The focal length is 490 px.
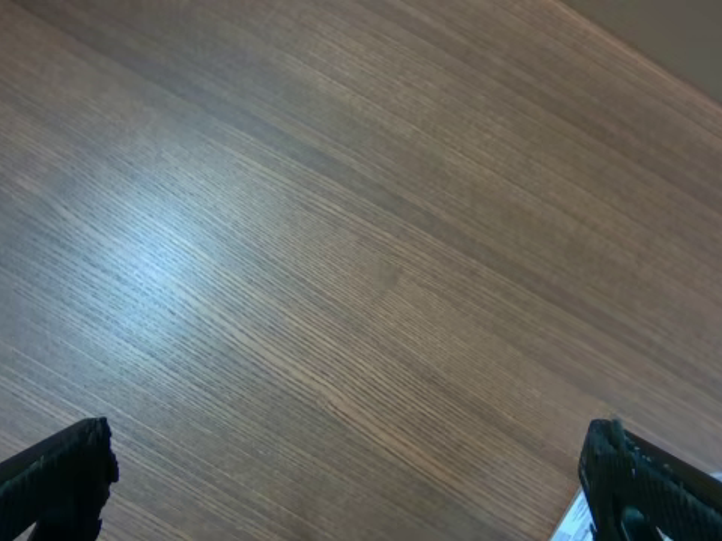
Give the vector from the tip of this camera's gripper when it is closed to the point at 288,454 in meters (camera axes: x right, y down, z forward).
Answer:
(-0.039, 0.071, 0.181)

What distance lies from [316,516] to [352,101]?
0.893ft

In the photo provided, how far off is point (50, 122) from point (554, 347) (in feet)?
1.18

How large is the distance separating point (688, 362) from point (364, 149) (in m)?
0.27

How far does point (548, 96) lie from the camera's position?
1.252 ft

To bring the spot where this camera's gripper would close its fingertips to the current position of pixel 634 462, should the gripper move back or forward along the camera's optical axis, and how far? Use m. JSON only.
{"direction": "back", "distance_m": 0.017}

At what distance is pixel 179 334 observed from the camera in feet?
0.93

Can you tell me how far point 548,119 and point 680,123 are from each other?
0.381 feet

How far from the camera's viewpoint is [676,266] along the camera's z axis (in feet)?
1.17

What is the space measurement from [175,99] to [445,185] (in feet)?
0.64

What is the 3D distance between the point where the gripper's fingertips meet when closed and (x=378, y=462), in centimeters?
20.4

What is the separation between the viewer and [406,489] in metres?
0.28

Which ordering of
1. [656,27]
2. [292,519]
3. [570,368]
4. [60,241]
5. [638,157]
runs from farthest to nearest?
[656,27] → [638,157] → [570,368] → [60,241] → [292,519]

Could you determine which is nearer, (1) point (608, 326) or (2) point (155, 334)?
(2) point (155, 334)

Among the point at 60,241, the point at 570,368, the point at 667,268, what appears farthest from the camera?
the point at 667,268

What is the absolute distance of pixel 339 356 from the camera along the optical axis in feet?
0.98

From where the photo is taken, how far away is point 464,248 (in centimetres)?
33.3

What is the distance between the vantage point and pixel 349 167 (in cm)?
33.6

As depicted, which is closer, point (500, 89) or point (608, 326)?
point (608, 326)

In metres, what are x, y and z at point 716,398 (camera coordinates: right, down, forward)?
(0.240, 0.087, 0.332)

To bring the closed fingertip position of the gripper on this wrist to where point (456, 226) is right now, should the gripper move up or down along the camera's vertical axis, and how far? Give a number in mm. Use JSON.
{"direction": "up", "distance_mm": 64}

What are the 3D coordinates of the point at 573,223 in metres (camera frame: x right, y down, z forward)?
(0.153, -0.034, 0.353)

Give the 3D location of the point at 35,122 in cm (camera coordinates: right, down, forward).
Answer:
(-21.0, -9.5, 30.7)

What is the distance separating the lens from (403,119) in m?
0.35

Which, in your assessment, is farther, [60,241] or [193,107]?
[193,107]

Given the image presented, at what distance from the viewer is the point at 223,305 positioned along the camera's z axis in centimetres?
29.4

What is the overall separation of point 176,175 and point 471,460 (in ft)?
0.84
